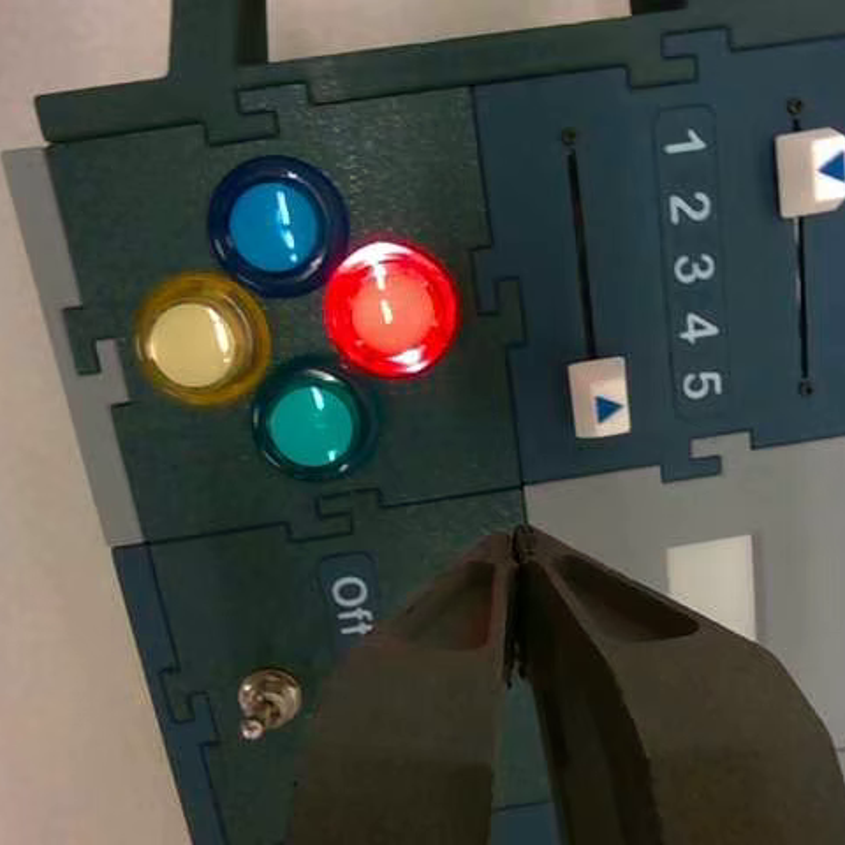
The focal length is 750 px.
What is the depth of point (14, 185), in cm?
17.5
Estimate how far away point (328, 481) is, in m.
0.196
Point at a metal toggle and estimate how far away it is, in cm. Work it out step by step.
Location: (266, 703)
Edges: (240, 705), (301, 705)
Size in pixels = 301 − 240 = 61 px
Actual size ≈ 1.7 cm
Distance = focal length × actual size ÷ size in pixels = 750 × 1.7 ÷ 61 = 20.9 cm
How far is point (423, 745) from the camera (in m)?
0.070
